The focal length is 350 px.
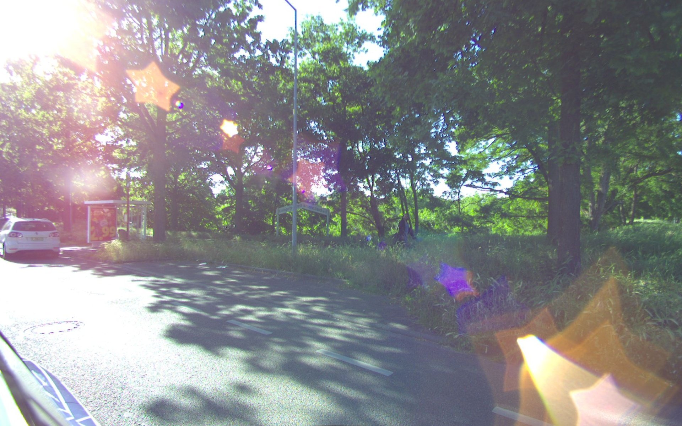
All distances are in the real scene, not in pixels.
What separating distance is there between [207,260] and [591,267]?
36.1 ft

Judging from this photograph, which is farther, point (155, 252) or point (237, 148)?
point (237, 148)

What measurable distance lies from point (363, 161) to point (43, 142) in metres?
22.8

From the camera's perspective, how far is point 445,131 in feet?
38.4

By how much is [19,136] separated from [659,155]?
137ft

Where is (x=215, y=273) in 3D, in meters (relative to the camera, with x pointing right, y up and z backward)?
(-3.42, -1.73, -10.13)

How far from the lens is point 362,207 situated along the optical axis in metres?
27.8

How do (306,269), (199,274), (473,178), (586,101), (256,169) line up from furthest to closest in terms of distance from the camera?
(256,169)
(473,178)
(199,274)
(306,269)
(586,101)

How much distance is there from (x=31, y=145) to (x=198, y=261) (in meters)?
17.0

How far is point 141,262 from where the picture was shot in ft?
41.1

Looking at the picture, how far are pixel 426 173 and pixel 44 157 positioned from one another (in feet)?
78.6

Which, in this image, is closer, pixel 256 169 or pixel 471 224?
pixel 471 224

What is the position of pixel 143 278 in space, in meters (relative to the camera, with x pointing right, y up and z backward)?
(-5.23, -1.76, -9.65)

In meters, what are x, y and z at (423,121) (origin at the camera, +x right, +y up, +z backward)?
(1.15, 1.14, -4.64)

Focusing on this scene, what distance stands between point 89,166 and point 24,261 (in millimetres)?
10964

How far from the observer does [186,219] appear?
32.3 m

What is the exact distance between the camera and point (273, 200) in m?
26.7

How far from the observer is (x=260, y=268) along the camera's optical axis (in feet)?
34.1

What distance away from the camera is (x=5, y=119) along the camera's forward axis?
2170 centimetres

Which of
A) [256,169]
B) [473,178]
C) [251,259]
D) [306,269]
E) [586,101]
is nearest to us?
[586,101]

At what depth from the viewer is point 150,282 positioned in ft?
29.7

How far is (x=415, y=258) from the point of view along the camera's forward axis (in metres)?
7.20

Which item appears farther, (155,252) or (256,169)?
(256,169)
